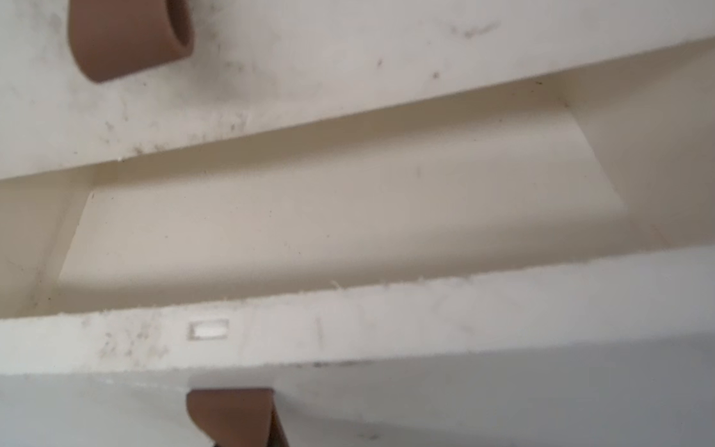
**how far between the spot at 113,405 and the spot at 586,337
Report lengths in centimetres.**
10.1 centimeters.

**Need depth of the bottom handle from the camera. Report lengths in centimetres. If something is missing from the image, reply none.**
8.5 centimeters.

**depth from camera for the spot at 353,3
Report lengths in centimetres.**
9.0 centimeters.

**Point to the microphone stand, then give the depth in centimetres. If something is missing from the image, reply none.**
none

